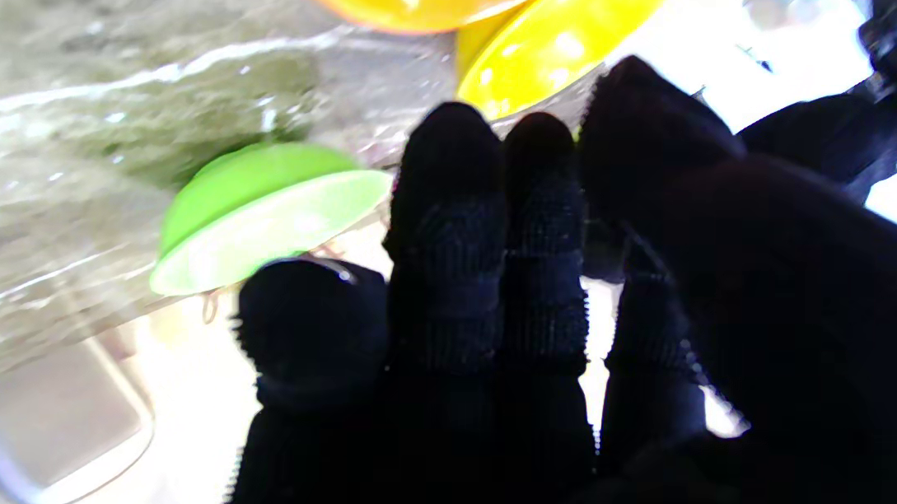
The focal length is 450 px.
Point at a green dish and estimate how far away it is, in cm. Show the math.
Position in the image: (276, 196)
Opposite edges: (159, 250), (355, 163)
Size in the image = sqrt((355 - 159)^2 + (250 - 163)^2) = 214 px
Physical size ≈ 11.0 cm
Distance = focal length * physical size / size in the image = 450 * 11.0 / 214 = 23.1 cm
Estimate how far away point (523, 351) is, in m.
0.101
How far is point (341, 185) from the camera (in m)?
0.287
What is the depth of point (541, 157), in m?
0.100
